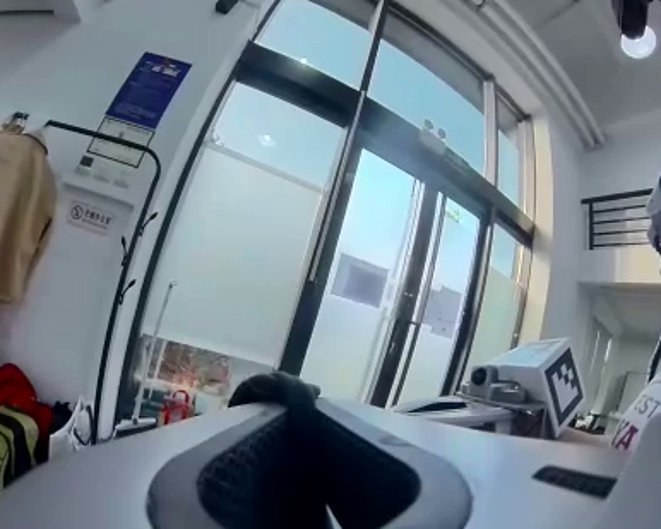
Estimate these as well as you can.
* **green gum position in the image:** green gum not visible
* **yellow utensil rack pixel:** no yellow utensil rack visible
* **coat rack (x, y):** [124, 267]
